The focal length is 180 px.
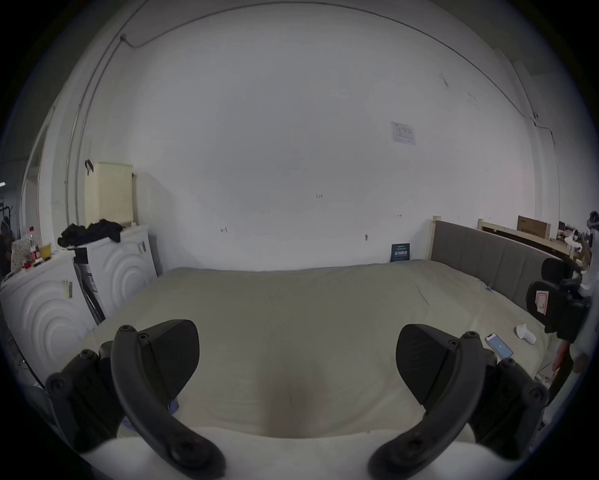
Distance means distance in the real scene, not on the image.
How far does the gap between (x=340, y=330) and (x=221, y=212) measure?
3.259 ft

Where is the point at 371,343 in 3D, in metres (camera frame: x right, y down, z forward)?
(0.232, 0.332, 0.480)

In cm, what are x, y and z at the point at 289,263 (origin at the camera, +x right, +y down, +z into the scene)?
(-7.1, 15.6, 119.9)

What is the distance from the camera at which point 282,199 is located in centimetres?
110.3

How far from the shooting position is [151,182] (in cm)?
100.4

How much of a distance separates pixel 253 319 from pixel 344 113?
4.331 ft

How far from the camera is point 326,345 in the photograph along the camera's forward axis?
0.496 meters

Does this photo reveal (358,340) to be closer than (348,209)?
Yes

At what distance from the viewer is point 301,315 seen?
652mm

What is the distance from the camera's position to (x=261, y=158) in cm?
103.5

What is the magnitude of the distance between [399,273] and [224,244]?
1.156m

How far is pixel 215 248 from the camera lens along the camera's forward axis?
1.149m

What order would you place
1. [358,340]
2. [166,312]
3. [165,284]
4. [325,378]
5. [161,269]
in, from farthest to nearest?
1. [161,269]
2. [165,284]
3. [166,312]
4. [358,340]
5. [325,378]

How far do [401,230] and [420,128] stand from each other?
866mm

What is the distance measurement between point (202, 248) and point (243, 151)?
2.382 feet

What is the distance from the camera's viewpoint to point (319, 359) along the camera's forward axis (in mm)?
439

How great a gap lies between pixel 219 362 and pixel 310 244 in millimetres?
897

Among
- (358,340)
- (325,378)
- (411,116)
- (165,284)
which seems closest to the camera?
(325,378)

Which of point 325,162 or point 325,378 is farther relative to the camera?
point 325,162

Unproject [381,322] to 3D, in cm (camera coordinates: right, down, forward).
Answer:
(30.9, 30.6, 57.7)

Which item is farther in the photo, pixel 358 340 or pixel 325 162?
pixel 325 162

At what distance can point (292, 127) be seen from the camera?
996mm

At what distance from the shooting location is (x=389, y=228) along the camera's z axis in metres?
1.188
